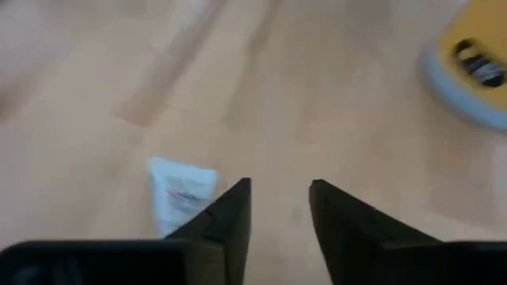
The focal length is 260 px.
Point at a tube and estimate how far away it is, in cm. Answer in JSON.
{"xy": [181, 192], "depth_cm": 15.8}
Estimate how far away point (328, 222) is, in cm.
8.5
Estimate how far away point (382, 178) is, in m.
0.18
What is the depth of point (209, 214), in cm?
7.2
